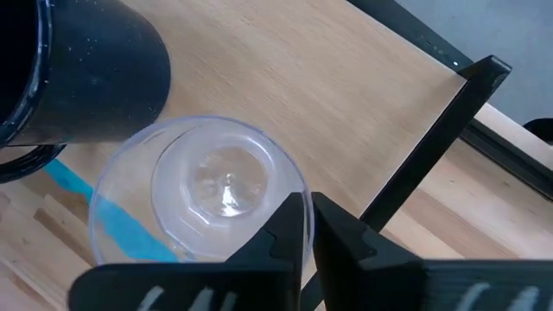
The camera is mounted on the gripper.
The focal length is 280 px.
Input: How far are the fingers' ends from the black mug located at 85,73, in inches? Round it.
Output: 4 in
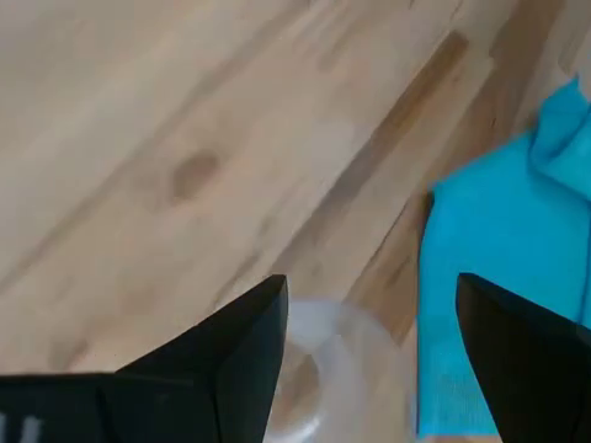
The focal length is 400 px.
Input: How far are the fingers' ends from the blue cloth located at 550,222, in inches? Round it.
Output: 9 in
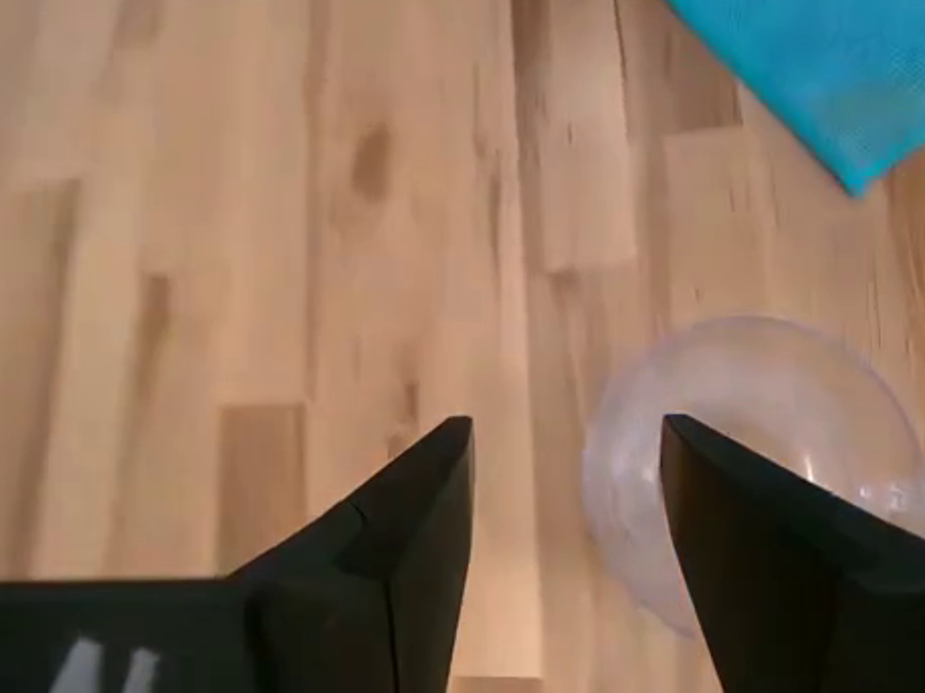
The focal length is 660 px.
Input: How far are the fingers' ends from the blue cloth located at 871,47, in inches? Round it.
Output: 9 in
